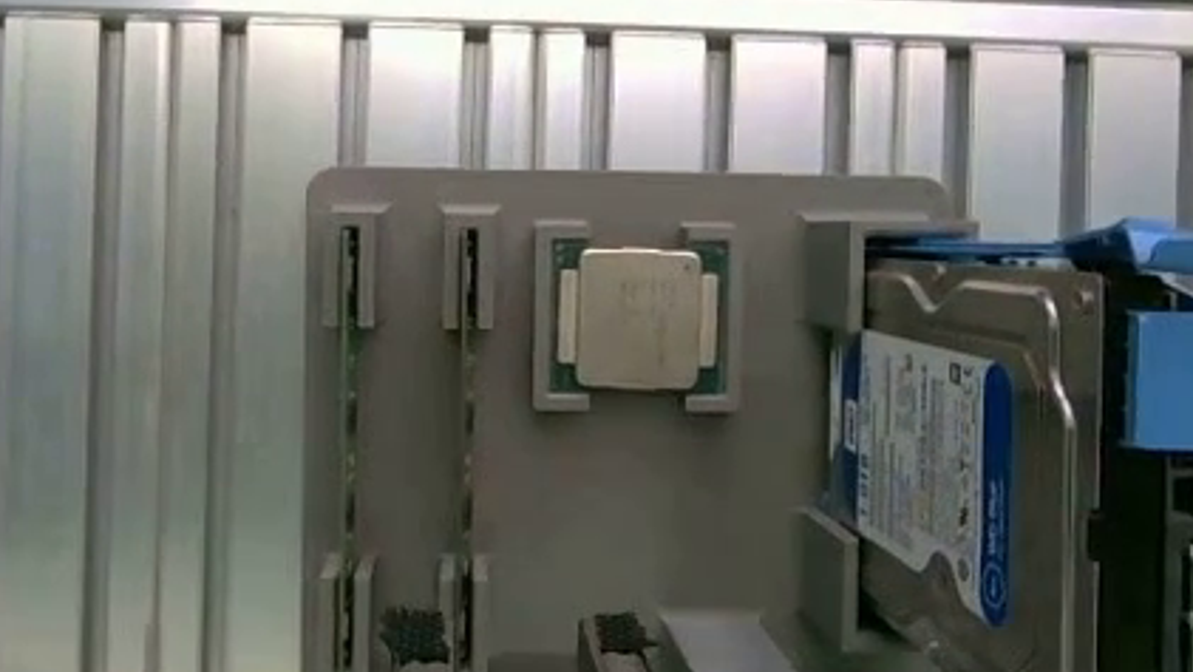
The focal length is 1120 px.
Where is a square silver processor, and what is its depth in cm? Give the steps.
Location: (630, 301)
Endpoints: (559, 320), (712, 320)
Apparent span = 712 - 559 = 153 px
Physical span ~ 4.8 cm
Distance from the camera = focal length * physical span / apparent span = 1120 * 4.8 / 153 = 35.1 cm
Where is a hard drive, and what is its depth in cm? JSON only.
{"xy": [1047, 591], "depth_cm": 22.7}
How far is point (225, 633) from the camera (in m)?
0.363
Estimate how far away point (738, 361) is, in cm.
34.7
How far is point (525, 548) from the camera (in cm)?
35.8
